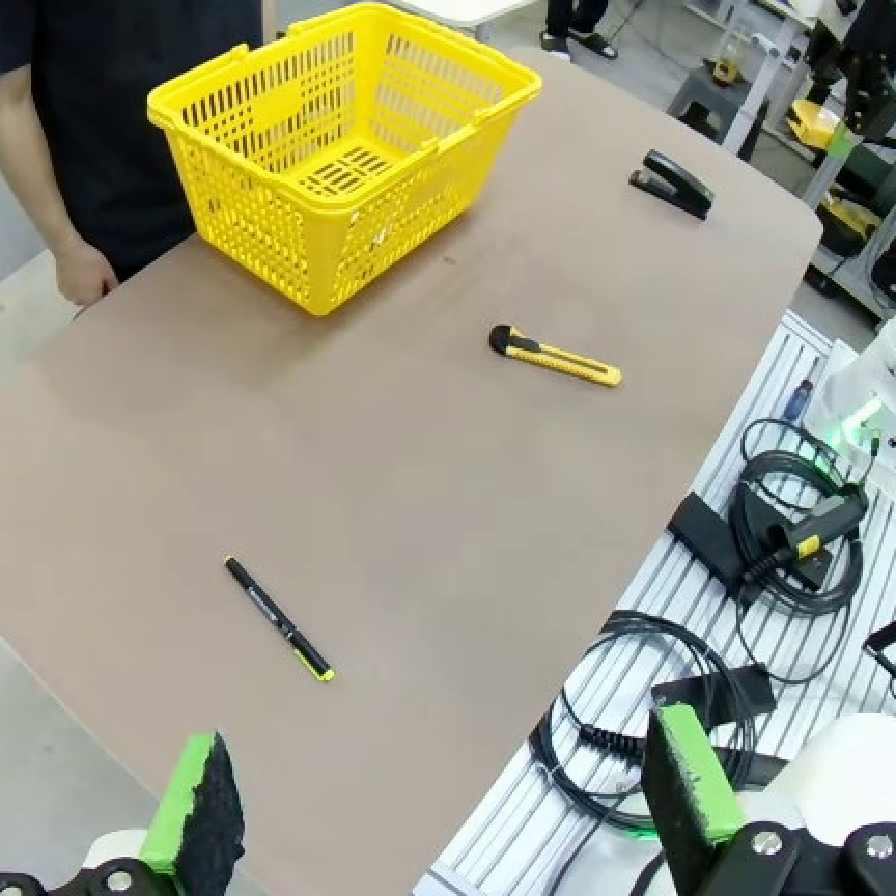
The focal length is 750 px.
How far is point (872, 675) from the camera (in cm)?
80.8
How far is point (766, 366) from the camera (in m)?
1.014
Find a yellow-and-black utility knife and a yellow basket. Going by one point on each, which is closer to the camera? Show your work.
Yellow-and-black utility knife: pixel (505, 341), depth: about 76.2 cm
Yellow basket: pixel (334, 144), depth: about 87.1 cm
Comparison: 76.2 < 87.1
Answer: yellow-and-black utility knife
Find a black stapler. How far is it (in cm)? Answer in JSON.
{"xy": [666, 181], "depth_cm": 92.7}
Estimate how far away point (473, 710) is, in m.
0.593
